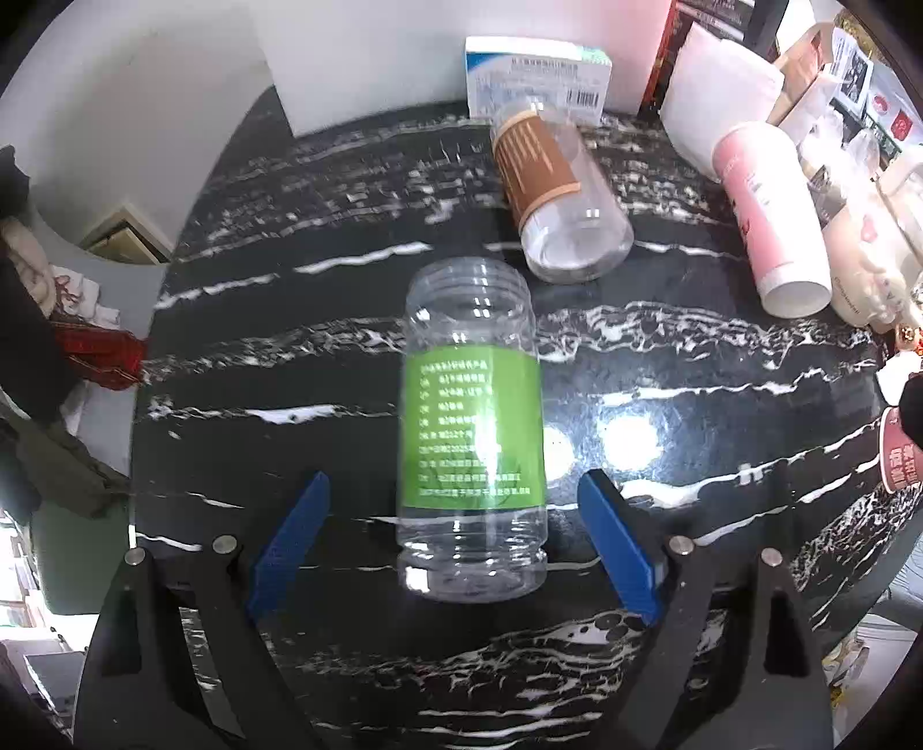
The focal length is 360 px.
**The black marbled bench near 289,347 — depth in inches?**
around 7.9 in

**Is the breadth of the jar near 472,427 smaller than 3 in?**
yes

**Straight-line distance, the jar near 472,427 to the black marbled bench near 289,347 in inches?**
around 5.5 in

